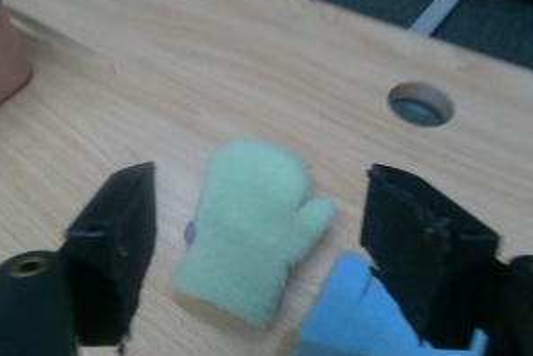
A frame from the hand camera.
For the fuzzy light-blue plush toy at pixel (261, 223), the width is 7 cm.
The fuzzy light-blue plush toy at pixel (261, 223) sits 23 cm from the camera.
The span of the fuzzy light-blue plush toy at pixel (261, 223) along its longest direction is 10 cm.
